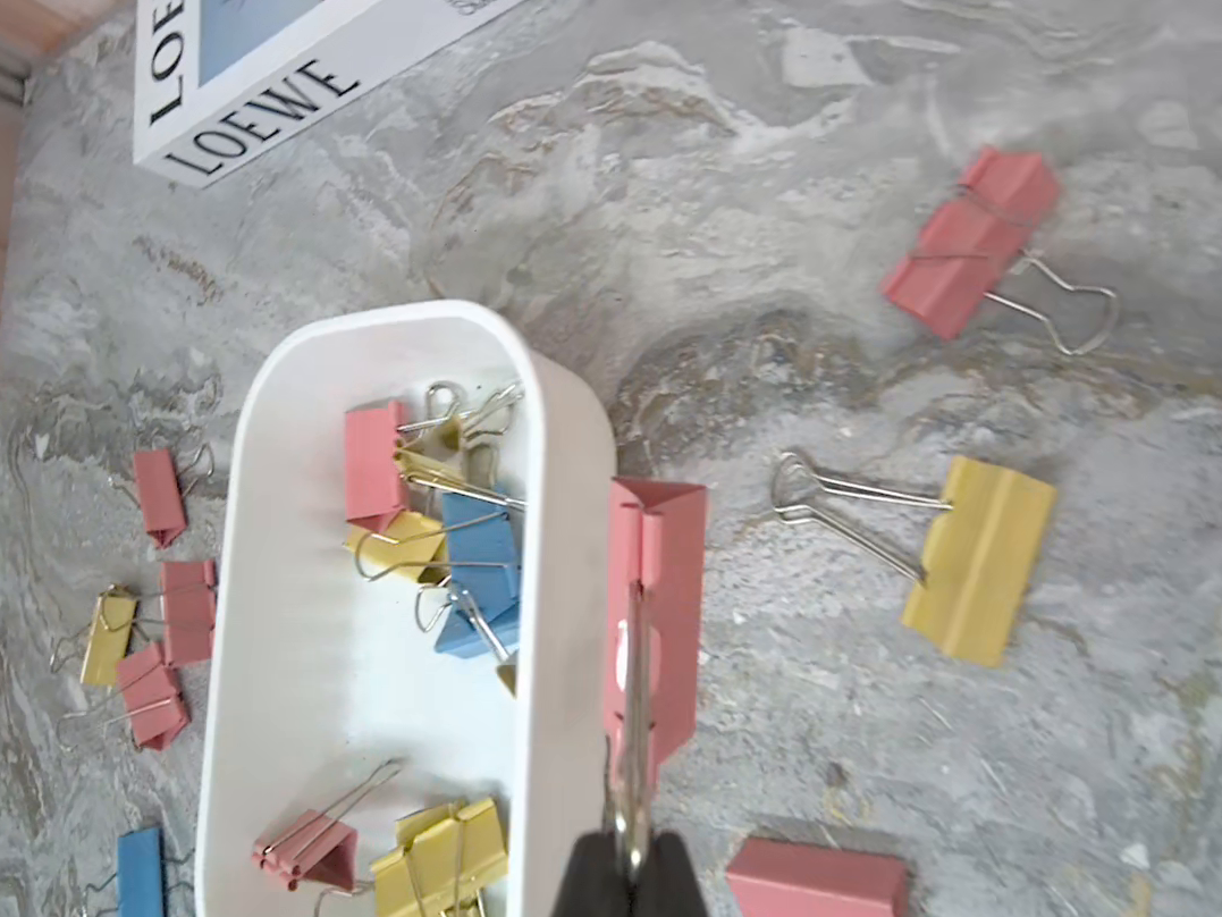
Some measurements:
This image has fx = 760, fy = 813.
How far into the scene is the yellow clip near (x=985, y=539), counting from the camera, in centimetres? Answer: around 21.0 centimetres
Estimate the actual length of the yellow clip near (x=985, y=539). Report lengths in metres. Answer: around 0.050 metres
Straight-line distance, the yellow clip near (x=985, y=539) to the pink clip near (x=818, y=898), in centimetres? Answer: around 11.1 centimetres
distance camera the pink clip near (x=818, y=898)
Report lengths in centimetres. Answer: around 22.6 centimetres
